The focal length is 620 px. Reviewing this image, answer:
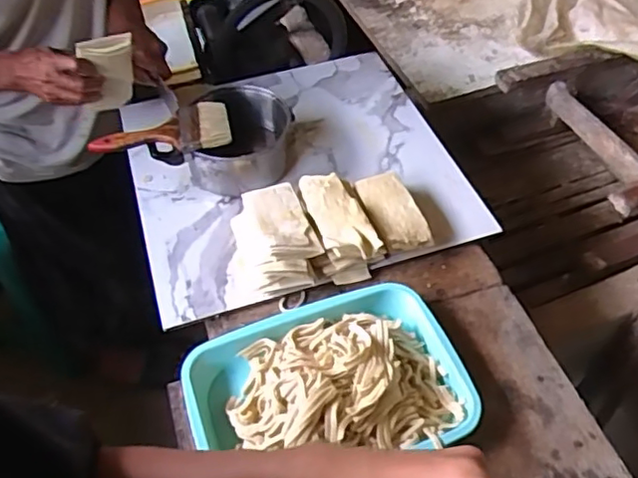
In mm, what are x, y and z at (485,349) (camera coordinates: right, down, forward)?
(213, 141, 793)

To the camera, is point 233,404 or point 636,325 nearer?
point 233,404

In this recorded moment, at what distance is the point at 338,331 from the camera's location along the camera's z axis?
754 mm

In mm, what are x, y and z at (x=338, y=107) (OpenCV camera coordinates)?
(34, -231, 1087)

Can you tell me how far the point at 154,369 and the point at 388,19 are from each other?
1.149 metres

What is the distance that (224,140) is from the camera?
883 mm

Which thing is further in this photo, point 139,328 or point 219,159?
point 139,328

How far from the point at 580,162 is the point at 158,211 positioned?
1104mm

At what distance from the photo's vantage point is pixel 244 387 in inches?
29.37

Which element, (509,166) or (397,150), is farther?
(509,166)

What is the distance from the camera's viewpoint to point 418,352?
2.479 ft

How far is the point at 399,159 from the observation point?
3.295ft

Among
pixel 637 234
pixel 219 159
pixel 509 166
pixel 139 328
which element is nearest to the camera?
pixel 219 159

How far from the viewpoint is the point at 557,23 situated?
1487mm

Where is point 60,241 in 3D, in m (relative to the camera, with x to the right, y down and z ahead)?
(-0.560, 0.005, 1.343)

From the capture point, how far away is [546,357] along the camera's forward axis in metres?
0.767

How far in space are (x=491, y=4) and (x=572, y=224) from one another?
668 mm

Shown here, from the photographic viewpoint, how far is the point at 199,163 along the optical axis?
902 mm

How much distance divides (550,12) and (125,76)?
109.1 cm

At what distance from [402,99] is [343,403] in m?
0.611

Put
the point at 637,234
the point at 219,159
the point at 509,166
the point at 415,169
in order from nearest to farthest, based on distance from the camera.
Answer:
the point at 219,159 → the point at 415,169 → the point at 637,234 → the point at 509,166

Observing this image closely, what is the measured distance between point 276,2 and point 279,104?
1.016ft

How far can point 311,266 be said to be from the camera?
0.829 m
